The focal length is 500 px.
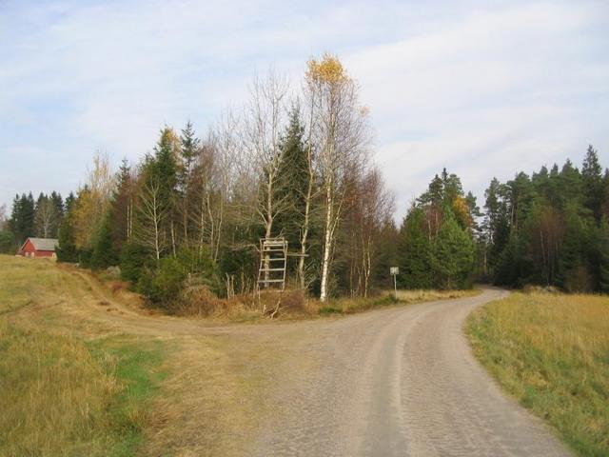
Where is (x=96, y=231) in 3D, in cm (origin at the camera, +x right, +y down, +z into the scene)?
(-2316, 37, 5538)

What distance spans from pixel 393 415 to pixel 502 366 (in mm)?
5209

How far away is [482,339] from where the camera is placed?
49.7ft

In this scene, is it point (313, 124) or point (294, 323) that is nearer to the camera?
point (294, 323)

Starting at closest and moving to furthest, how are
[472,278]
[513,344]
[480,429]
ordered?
[480,429] < [513,344] < [472,278]

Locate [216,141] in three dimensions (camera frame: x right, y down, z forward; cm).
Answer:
(-639, -632, 3609)

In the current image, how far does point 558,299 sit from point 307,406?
3107 cm

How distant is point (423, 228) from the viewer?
6231 centimetres

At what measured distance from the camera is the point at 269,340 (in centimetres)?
1436

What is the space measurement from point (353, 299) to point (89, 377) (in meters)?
21.1

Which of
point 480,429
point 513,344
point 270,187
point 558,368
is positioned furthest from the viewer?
point 270,187

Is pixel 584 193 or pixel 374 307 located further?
pixel 584 193

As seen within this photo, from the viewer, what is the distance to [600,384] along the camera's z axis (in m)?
10.9

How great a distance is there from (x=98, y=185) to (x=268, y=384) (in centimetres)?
5975

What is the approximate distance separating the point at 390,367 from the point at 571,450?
16.1 feet

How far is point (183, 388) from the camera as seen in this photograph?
8875mm

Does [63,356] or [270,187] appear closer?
[63,356]

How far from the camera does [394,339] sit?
14500mm

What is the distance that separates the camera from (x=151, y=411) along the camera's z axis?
7.43 m

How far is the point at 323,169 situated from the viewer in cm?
2773

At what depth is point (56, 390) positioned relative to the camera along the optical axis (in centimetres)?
923

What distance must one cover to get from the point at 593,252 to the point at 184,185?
4855cm

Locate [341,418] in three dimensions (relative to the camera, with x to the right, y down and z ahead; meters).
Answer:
(0.51, 2.67, 6.98)
